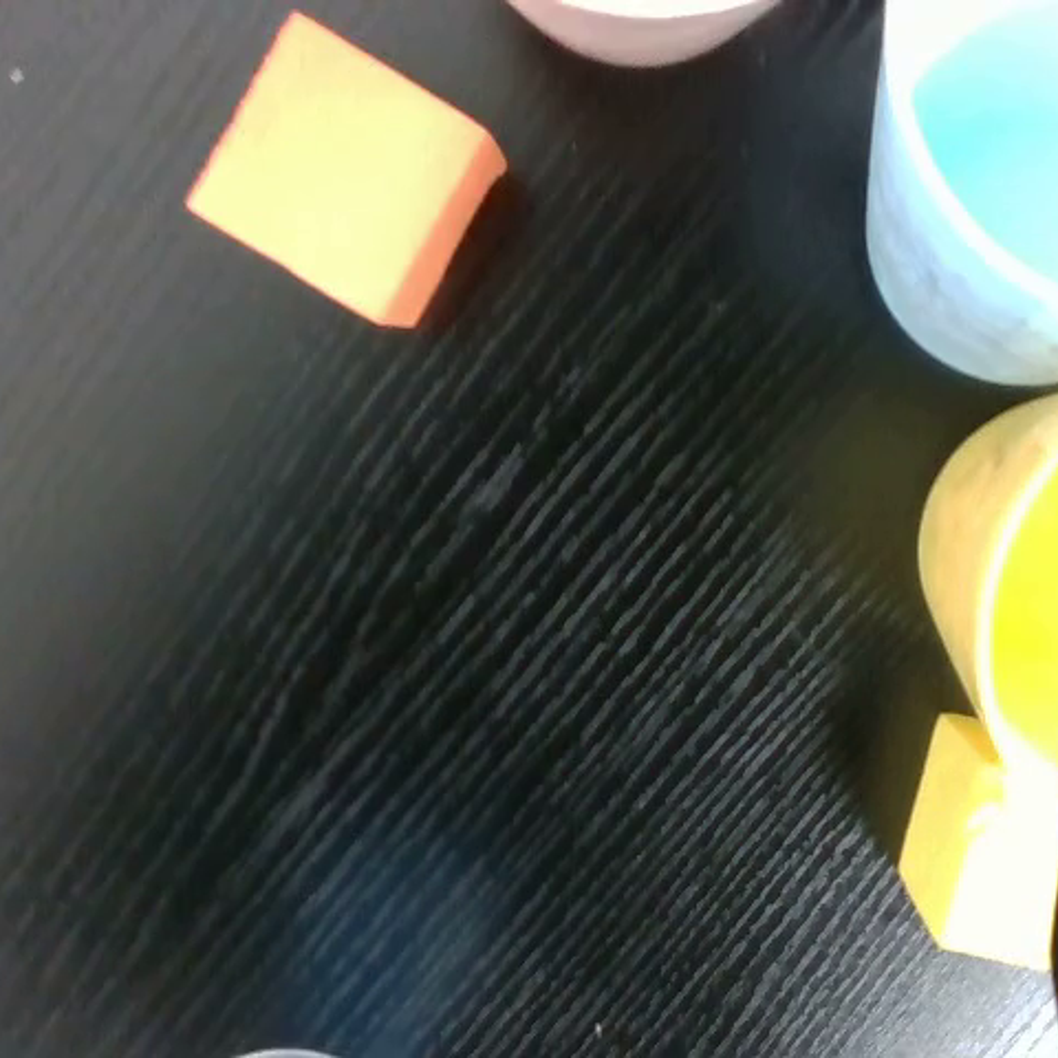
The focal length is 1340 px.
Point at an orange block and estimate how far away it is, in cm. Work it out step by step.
Position in the image: (351, 168)
Edge pixels: (293, 274), (410, 79)
Apparent size = √((410 − 293)² + (274 − 79)²) = 227 px
True size ≈ 3.8 cm
Distance from the camera = focal length × true size / apparent size = 1340 × 3.8 / 227 = 22.4 cm
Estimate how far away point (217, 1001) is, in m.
0.282
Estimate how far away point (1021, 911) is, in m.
0.237
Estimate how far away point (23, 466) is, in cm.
27.4
